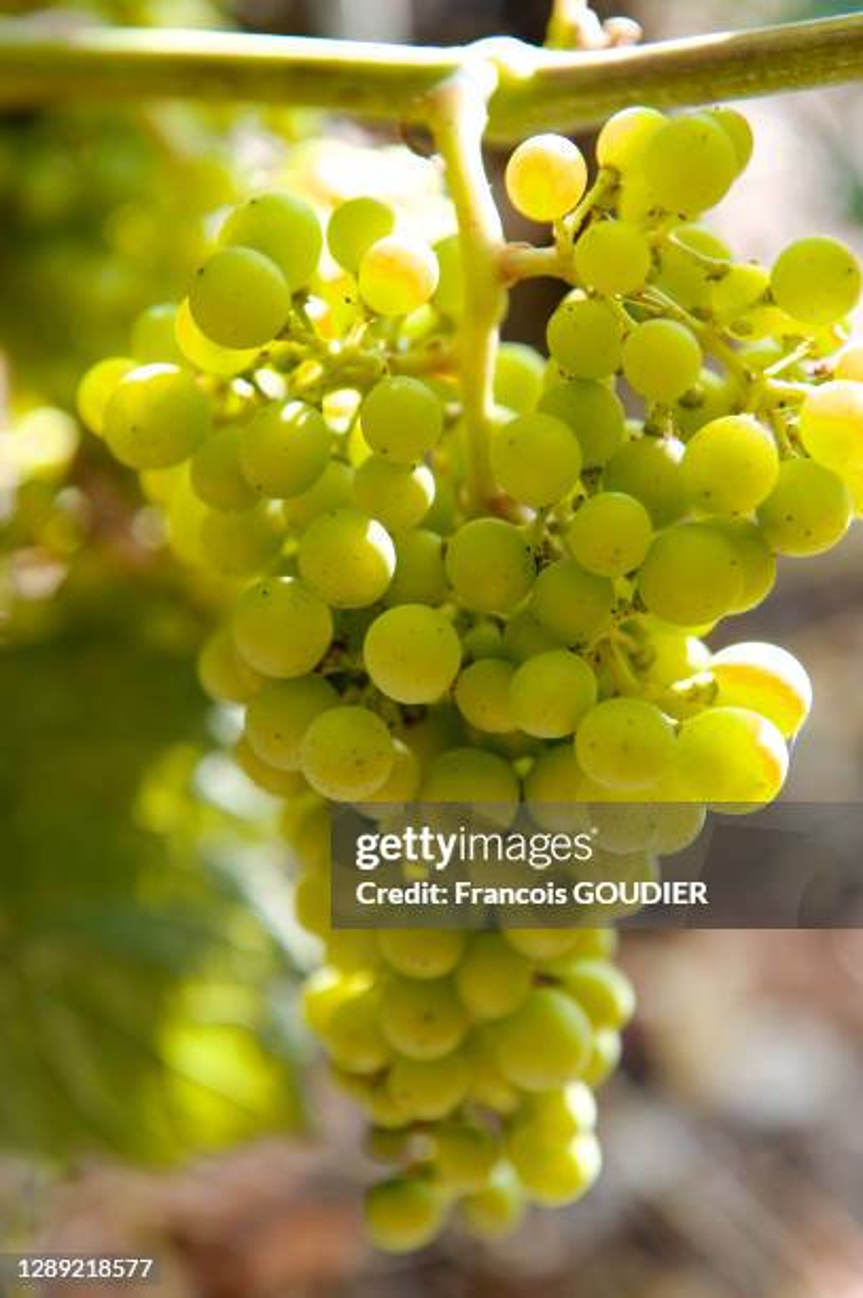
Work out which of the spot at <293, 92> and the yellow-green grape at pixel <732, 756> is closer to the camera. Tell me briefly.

Looks like the yellow-green grape at pixel <732, 756>.

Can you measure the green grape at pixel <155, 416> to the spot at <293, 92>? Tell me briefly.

Roughly 0.059 m in a straight line.

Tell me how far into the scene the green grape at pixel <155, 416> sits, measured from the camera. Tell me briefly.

Close to 0.315 m.

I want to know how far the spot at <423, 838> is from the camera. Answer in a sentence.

That's 0.330 m.

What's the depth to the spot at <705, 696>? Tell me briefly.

Roughly 0.309 m from the viewpoint.

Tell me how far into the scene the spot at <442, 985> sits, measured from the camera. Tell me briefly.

0.340 m from the camera.

